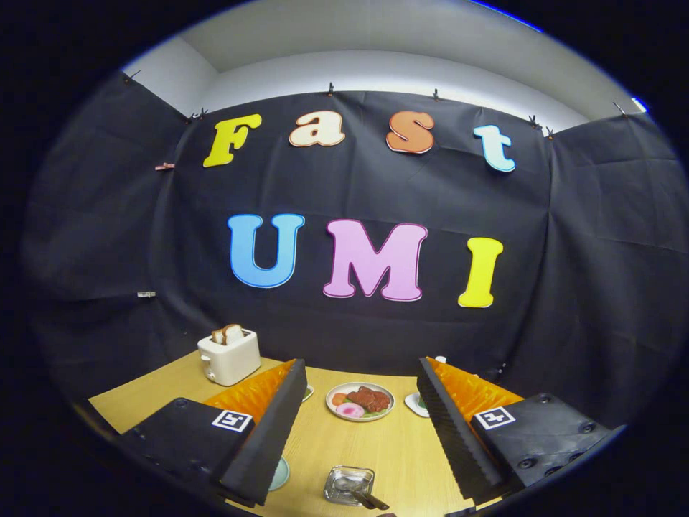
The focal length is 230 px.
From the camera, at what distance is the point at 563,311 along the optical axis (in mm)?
580

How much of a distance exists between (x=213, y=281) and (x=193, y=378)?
17.94 inches

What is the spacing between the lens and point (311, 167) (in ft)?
2.535

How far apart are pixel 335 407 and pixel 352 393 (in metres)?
0.076

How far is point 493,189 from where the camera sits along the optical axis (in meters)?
0.681

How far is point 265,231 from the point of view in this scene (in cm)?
81.2

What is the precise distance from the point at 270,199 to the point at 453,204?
63.8 cm

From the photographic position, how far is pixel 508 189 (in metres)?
0.670

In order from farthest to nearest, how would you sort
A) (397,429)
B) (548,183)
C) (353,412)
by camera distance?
1. (548,183)
2. (353,412)
3. (397,429)

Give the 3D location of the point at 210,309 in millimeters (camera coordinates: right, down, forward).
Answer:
(-585, 241, 880)

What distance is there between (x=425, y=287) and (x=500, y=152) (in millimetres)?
667

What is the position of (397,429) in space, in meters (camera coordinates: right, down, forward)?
(0.120, 0.490, 0.425)

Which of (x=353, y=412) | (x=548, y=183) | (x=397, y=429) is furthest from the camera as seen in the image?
(x=548, y=183)

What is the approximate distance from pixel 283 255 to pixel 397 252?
1.269ft

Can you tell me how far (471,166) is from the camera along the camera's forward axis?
2.255 feet

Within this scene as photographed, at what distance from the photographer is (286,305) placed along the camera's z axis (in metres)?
0.820

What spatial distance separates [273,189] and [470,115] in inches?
33.04

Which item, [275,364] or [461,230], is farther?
[275,364]

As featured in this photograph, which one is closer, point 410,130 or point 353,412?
point 353,412

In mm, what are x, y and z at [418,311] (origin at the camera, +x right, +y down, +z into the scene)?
(250, 205, 751)

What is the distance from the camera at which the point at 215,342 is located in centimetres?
63.0

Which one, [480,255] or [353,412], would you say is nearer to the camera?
[353,412]

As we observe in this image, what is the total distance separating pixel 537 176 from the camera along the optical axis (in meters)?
0.640
